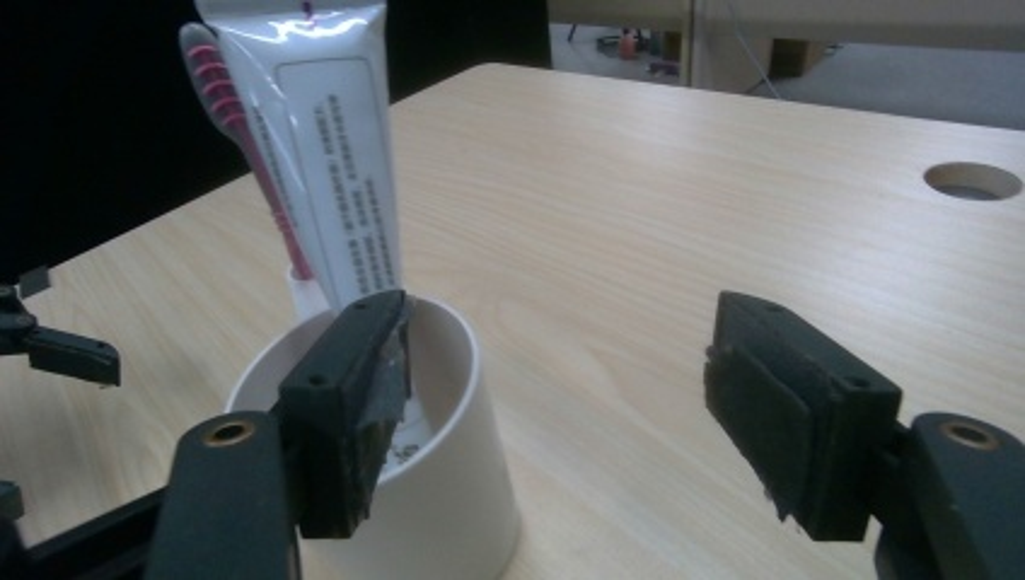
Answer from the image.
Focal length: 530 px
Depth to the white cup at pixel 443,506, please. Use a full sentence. The white cup at pixel 443,506 appears at a camera distance of 150 millimetres.
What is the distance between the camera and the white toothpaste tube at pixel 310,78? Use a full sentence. Judging by eye, the white toothpaste tube at pixel 310,78 is 133 millimetres from the camera.
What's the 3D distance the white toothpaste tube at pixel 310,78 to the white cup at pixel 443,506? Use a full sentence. Taking depth into account, the white toothpaste tube at pixel 310,78 and the white cup at pixel 443,506 are 121 millimetres apart.
